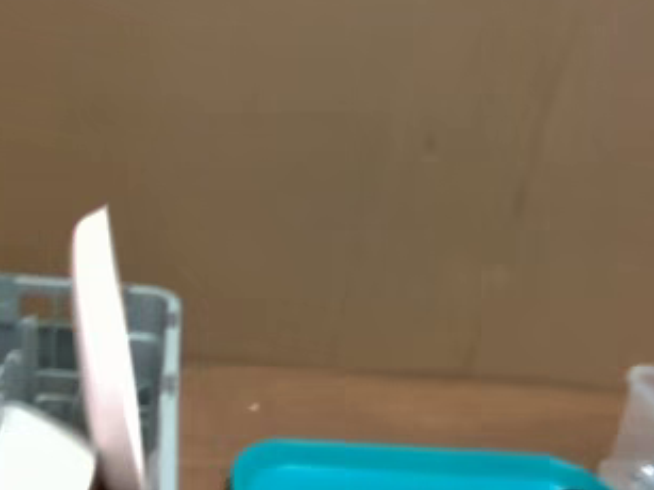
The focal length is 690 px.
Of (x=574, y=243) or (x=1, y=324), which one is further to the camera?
(x=574, y=243)

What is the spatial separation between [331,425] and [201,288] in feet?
0.571

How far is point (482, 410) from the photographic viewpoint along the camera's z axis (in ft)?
2.249

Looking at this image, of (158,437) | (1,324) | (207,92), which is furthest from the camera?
(207,92)

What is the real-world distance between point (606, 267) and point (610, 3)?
0.244m

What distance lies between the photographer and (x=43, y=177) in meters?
0.588

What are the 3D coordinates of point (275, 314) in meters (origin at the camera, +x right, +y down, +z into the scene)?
(-0.051, 0.068, 0.675)

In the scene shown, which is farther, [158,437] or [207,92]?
[207,92]

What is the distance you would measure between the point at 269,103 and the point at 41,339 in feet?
0.921

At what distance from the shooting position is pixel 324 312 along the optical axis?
683 millimetres

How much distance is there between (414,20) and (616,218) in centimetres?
27.6

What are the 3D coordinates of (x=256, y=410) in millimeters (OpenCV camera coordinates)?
(-63, 147, 610)

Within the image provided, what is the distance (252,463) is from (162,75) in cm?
32.5

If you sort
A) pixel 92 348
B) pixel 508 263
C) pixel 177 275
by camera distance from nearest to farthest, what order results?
1. pixel 92 348
2. pixel 177 275
3. pixel 508 263

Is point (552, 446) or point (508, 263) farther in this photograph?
point (508, 263)

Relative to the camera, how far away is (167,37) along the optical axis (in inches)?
22.28

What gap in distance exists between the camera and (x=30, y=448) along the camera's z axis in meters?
0.317

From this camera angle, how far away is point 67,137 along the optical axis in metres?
0.579

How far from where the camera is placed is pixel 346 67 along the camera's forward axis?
60.2 cm

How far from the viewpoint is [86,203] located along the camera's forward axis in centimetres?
60.3

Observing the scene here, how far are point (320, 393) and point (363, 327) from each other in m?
0.081

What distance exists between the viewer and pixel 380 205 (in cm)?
65.4

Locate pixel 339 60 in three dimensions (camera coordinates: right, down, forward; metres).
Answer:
(0.008, -0.155, 0.599)
